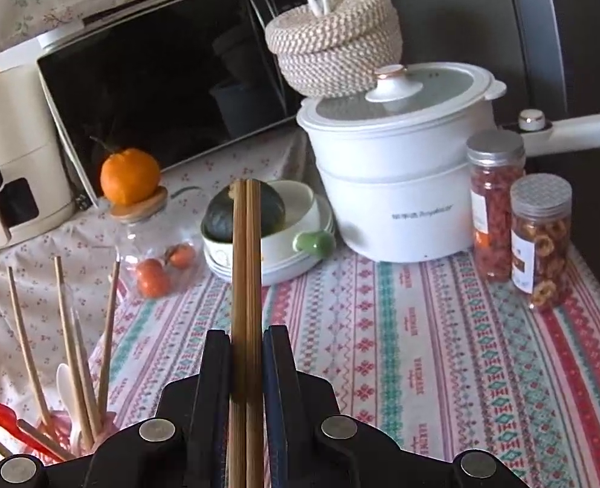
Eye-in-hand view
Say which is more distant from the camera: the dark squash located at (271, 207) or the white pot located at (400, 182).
the dark squash

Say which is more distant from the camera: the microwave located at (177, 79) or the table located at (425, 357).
the microwave

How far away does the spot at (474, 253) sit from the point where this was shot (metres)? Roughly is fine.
0.51 metres

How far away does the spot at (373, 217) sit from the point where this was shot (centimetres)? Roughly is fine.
49 centimetres

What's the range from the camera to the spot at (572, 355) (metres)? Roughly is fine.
0.34 metres

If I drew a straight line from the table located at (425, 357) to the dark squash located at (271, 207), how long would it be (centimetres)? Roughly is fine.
26 centimetres

